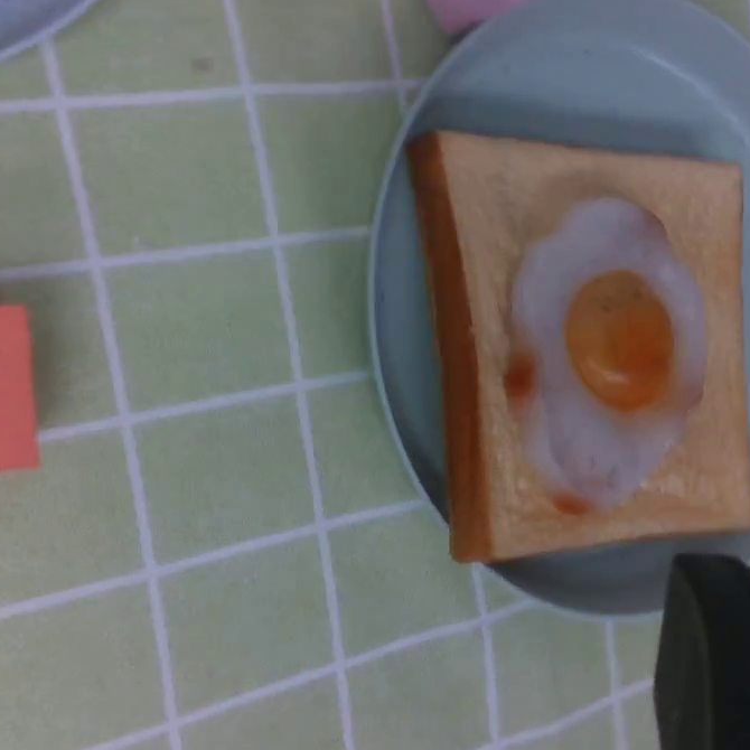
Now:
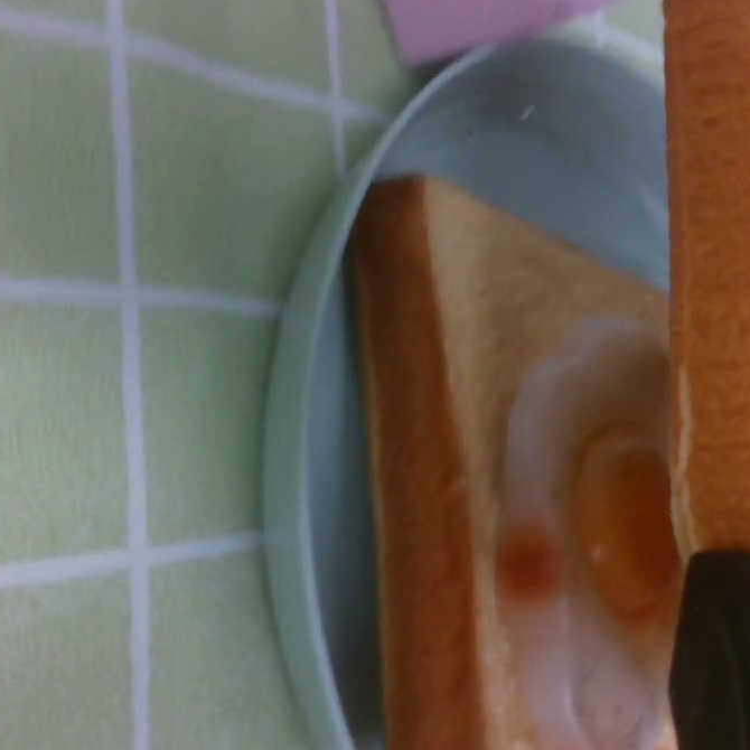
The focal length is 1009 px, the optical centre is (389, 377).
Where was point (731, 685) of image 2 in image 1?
on the gripper
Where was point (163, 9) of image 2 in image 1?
[274, 59]
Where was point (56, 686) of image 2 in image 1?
[262, 454]
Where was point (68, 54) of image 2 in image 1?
[221, 106]
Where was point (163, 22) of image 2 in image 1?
[275, 67]
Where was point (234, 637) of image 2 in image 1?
[362, 426]
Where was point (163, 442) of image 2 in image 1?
[305, 320]
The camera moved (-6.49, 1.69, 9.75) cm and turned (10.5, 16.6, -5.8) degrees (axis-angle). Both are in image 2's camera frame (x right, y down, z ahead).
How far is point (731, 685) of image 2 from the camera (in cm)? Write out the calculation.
In image 1: it moves with the camera, so can't triangulate
Depth by eye: about 9.1 cm
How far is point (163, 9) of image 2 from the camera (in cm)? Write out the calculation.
In image 1: (274, 59)
Lens distortion: small
Without the rotation = (274, 59) rotated by (-10.5, -16.6, 5.8) degrees = (-4, 213)
Shift in y = 213 - 9 = 204 px
Pixels from centre = 213 - 377 = -164 px
Depth = (focal length * move down - pixels from centre * move ahead) / shift = (1009 * 1.69 - (-164) * 9.75) / 204 = (1705.21 - (-1599)) / 204 = 3304.21 / 204 = 16.2 cm
